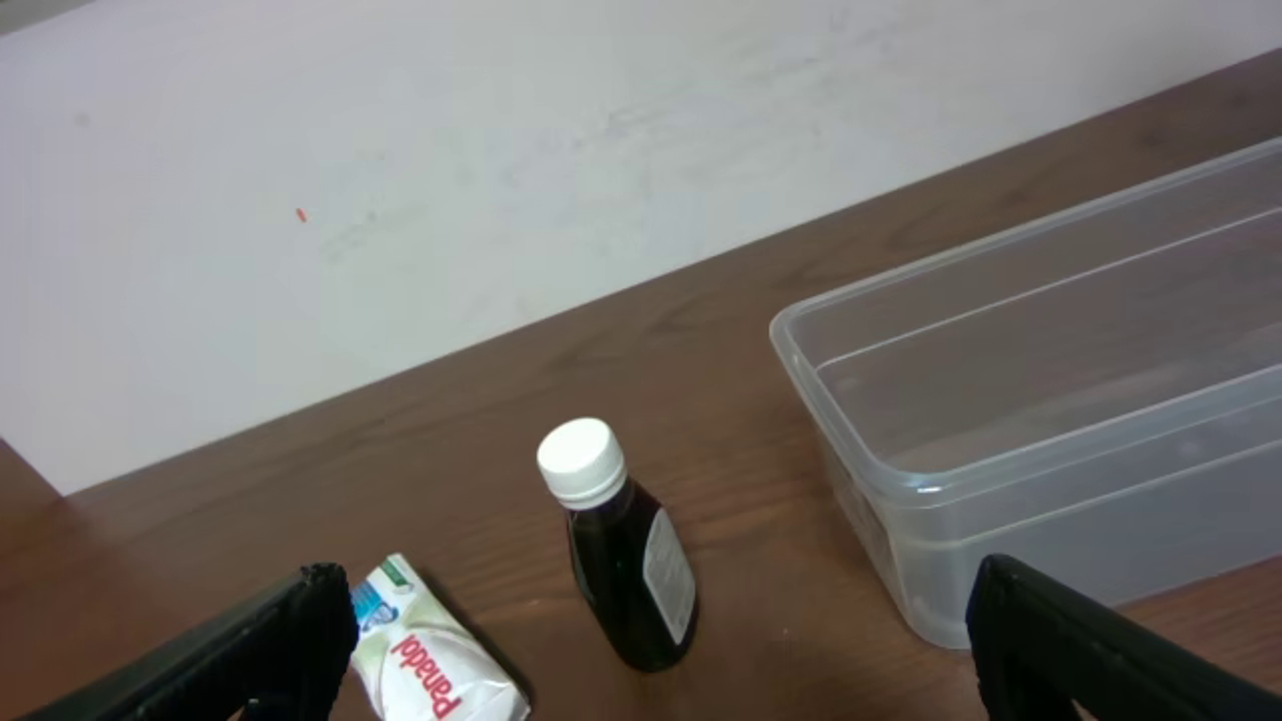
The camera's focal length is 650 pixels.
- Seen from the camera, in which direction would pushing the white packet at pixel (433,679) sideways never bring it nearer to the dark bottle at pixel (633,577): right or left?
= left
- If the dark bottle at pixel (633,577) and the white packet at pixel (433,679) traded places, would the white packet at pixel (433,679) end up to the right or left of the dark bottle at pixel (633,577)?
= right
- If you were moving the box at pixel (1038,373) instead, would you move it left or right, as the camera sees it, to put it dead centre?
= left
